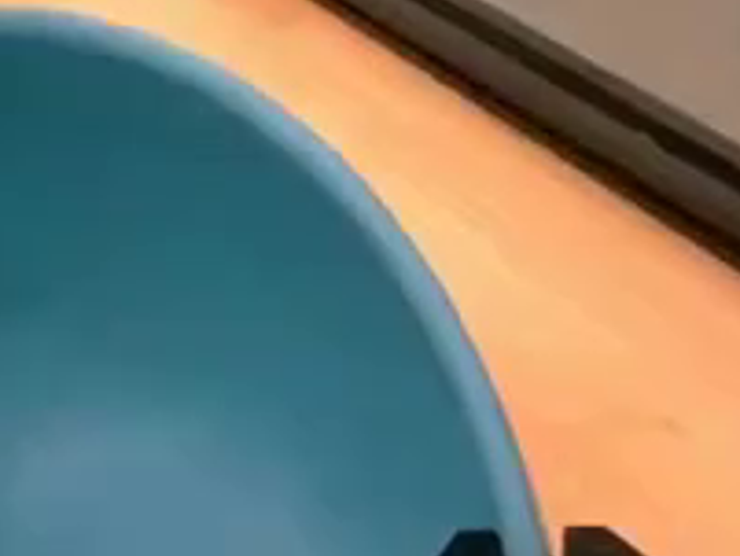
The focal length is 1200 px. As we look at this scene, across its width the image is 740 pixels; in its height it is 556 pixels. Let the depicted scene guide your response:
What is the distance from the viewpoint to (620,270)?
0.315 metres

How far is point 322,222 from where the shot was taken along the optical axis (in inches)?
4.80

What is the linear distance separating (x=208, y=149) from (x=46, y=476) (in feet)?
0.176

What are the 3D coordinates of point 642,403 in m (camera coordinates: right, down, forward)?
(0.066, 0.031, 0.288)

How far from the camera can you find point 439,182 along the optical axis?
0.354 metres

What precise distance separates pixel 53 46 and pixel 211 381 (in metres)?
0.044

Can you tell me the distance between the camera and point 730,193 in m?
0.311

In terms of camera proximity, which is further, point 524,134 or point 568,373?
point 524,134

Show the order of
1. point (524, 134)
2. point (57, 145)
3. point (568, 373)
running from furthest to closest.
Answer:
point (524, 134) → point (568, 373) → point (57, 145)

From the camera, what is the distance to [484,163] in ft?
1.163

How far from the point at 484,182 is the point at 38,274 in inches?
8.40

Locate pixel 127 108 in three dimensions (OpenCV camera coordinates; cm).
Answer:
(-2.6, -1.8, 13.1)

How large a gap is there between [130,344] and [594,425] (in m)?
0.162

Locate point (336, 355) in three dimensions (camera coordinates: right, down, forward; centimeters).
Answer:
(-0.4, 0.9, 13.4)

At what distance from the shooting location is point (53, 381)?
0.155 m

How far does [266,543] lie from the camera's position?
0.145m

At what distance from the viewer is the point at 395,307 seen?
0.119 metres

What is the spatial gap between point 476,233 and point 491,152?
0.032m

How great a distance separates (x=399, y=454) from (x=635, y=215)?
211mm

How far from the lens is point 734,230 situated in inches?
11.93

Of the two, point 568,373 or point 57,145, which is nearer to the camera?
point 57,145

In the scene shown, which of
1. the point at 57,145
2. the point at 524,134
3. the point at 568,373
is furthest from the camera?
the point at 524,134
